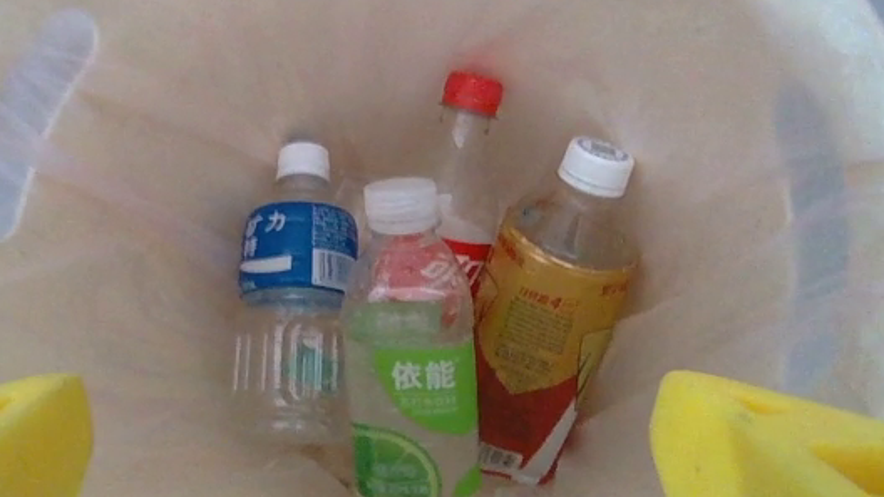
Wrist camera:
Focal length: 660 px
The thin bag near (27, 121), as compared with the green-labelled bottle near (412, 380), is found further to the left in the image.
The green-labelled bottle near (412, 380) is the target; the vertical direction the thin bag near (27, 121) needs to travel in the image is down.
